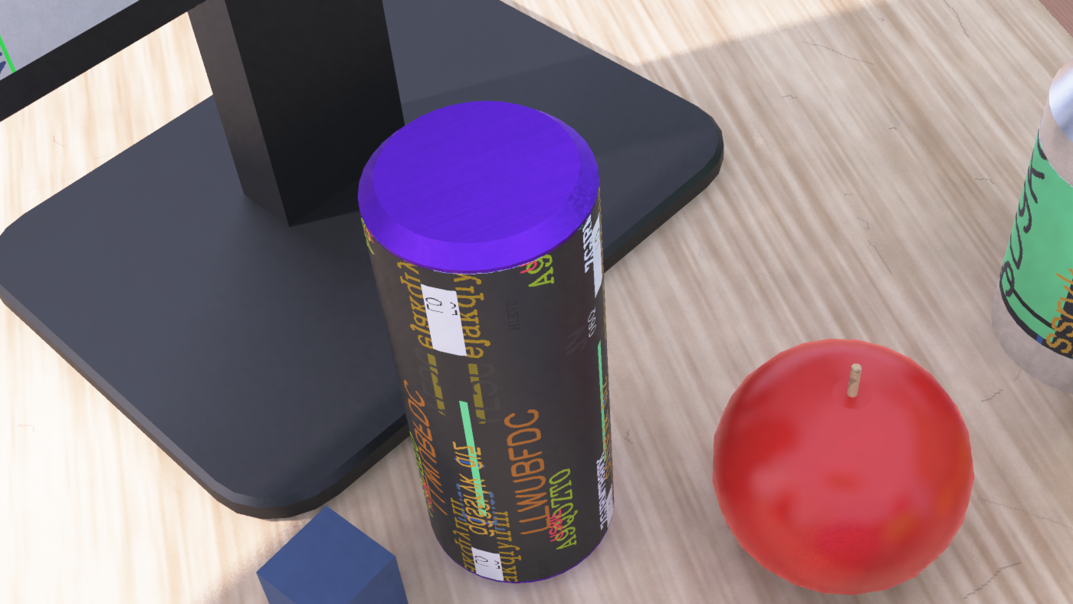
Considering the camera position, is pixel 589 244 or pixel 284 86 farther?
pixel 284 86

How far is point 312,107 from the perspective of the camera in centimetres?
44.9

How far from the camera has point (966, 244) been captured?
0.458m

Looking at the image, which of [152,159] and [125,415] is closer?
[125,415]

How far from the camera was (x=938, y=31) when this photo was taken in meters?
0.532

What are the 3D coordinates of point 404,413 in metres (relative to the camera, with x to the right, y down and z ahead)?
(-0.039, 0.033, 0.414)

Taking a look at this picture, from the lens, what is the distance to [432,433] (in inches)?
13.32

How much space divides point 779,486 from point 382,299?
0.354 feet

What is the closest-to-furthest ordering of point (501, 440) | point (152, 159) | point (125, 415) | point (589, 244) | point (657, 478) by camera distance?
point (589, 244), point (501, 440), point (657, 478), point (125, 415), point (152, 159)

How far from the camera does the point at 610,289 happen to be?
45.5 cm

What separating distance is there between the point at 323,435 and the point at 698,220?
0.150 m

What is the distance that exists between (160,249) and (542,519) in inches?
7.24

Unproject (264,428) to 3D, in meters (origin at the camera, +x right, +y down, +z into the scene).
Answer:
(-0.081, 0.038, 0.414)

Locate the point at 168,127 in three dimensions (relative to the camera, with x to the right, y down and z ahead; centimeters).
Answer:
(-13.5, -6.4, 50.9)

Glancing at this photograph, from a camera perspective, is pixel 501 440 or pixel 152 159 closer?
pixel 501 440

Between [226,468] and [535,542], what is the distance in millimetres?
100

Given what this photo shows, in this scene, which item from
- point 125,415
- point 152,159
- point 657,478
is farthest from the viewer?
point 152,159

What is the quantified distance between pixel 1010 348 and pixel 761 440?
11.9cm

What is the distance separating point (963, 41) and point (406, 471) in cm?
27.6

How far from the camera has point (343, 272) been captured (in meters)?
0.454

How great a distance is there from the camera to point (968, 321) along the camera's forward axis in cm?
43.6

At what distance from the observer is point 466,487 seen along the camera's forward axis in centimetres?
34.8

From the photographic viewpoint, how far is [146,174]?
0.493 meters
